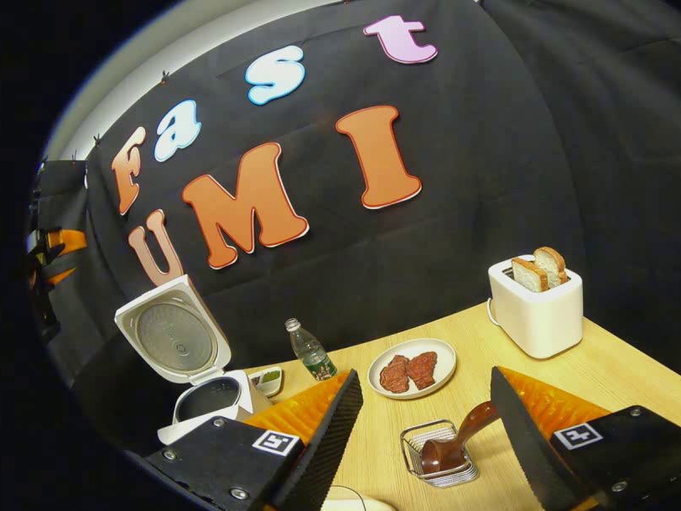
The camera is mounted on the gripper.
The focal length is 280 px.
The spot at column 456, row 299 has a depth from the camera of 74 centimeters.
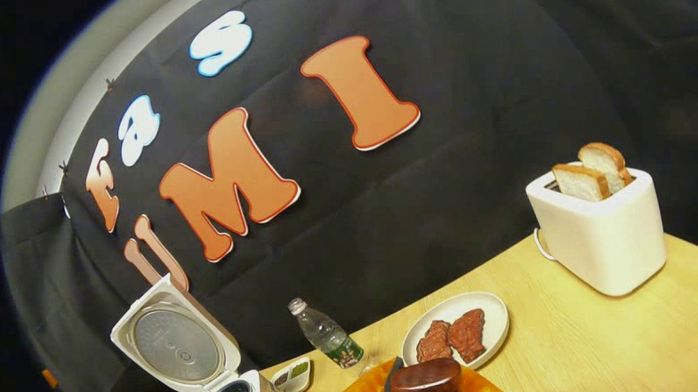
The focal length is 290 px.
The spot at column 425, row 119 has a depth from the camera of 60 centimeters.
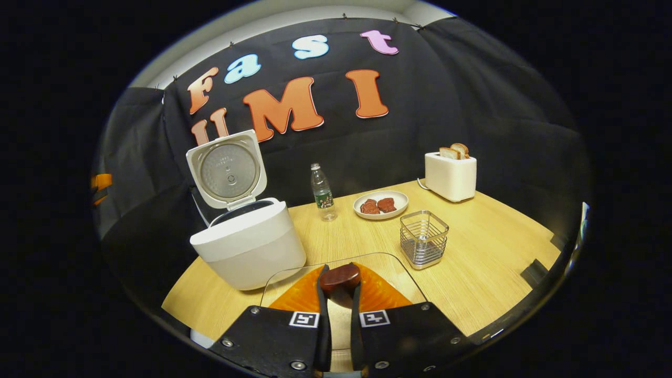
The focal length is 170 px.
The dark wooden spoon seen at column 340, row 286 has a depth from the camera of 9 centimeters.
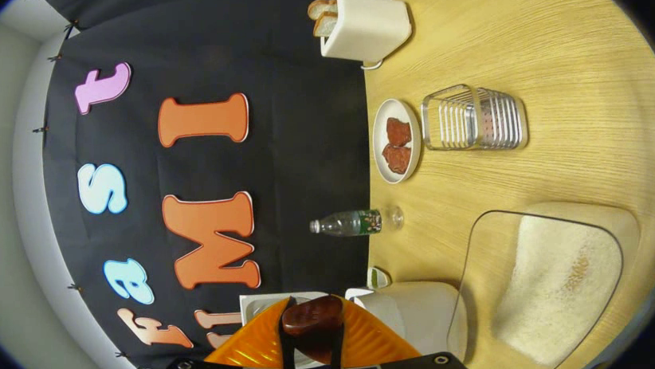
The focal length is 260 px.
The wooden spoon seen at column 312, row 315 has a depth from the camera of 9 centimeters.
